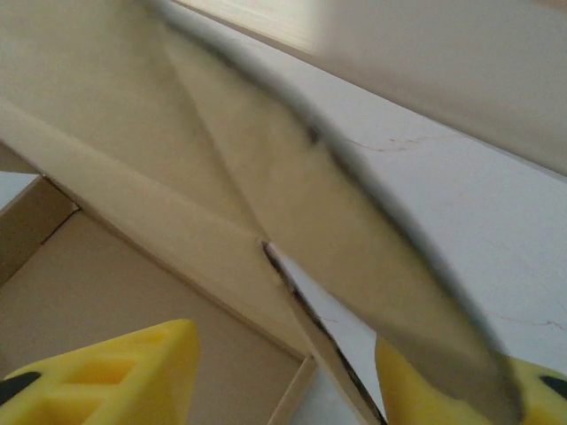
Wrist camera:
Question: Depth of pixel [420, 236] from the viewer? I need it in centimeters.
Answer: Roughly 28.2 cm

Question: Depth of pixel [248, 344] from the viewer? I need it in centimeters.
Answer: Roughly 25.4 cm

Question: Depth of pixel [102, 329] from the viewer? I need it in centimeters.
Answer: Roughly 27.7 cm

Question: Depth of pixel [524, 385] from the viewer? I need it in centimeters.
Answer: Roughly 6.1 cm

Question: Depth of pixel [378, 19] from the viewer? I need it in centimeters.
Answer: Roughly 32.0 cm

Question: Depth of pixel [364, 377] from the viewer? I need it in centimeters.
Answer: Roughly 23.7 cm

